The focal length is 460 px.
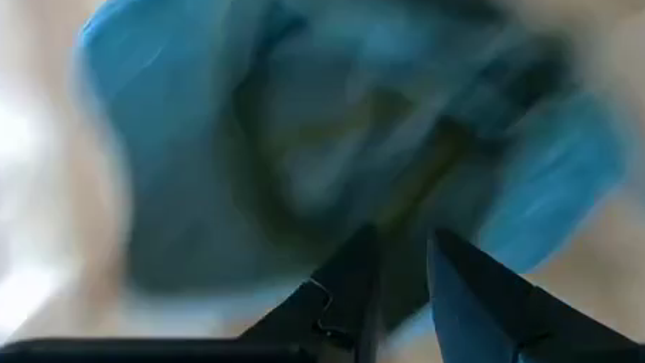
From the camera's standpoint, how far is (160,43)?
0.876 ft

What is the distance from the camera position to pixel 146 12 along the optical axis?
0.27 metres

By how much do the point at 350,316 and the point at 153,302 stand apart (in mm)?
227

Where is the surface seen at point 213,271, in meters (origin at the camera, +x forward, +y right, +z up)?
(0.248, -0.056, -0.047)

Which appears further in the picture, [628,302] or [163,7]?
[163,7]

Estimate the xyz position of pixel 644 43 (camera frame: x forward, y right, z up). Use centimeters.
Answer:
(18.3, 13.9, 6.0)

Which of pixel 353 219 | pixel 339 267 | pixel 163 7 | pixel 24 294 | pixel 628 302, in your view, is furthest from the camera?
pixel 24 294

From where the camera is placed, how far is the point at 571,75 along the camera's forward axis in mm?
192

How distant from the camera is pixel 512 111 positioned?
7.66 inches

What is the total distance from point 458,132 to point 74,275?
0.24 metres

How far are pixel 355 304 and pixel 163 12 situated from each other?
244 mm

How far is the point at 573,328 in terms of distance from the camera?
5.9 centimetres

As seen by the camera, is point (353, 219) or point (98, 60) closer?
point (353, 219)

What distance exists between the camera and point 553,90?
19.1 centimetres

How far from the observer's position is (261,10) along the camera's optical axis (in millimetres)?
239

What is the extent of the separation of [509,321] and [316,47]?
0.19m

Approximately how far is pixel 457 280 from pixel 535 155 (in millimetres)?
129

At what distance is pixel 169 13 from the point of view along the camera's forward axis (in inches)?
10.32

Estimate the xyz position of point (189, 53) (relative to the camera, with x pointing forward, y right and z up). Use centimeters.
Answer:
(26.0, -7.3, 7.1)

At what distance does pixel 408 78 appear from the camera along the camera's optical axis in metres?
0.21

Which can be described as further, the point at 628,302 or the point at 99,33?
the point at 99,33

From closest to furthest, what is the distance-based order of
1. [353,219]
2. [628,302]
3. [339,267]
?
[339,267] → [628,302] → [353,219]
